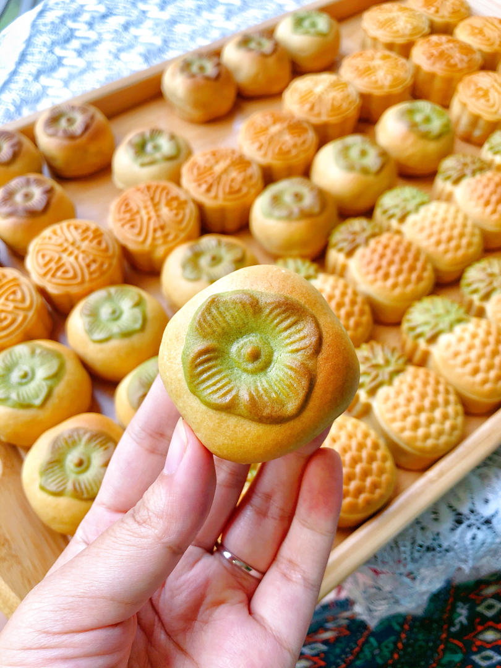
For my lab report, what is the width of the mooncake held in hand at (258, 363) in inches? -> 1.9 inches
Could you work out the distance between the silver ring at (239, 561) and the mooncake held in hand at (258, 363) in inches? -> 3.0 inches
